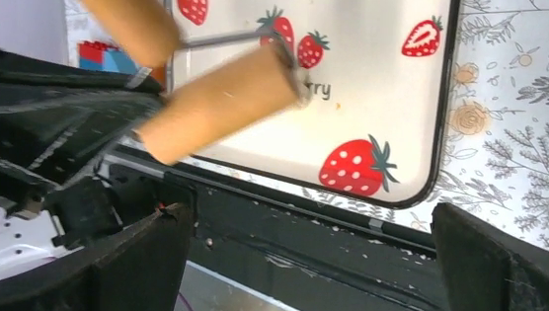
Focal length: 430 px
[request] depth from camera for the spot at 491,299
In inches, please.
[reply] 3.8 inches.
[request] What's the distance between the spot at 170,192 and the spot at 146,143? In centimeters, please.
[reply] 38.4 centimeters.
